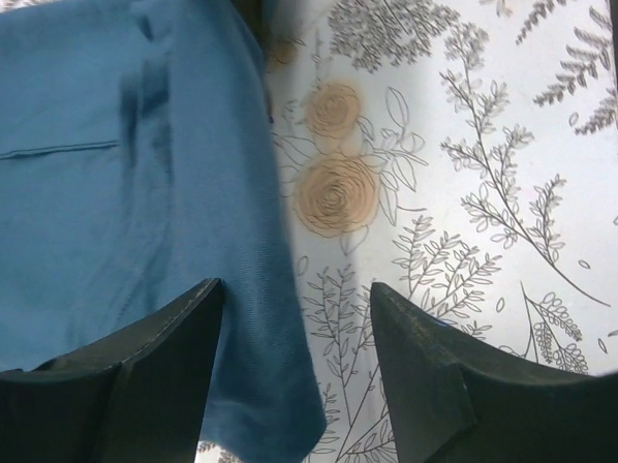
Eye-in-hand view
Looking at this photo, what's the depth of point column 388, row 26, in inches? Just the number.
7.6
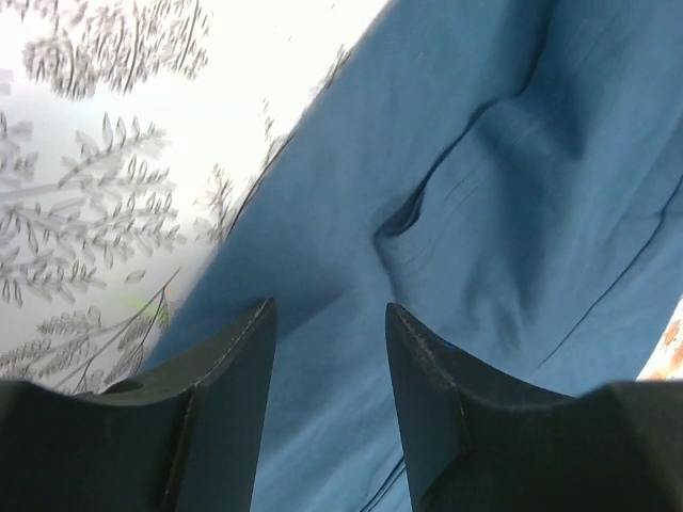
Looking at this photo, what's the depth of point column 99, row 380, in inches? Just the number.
5.5
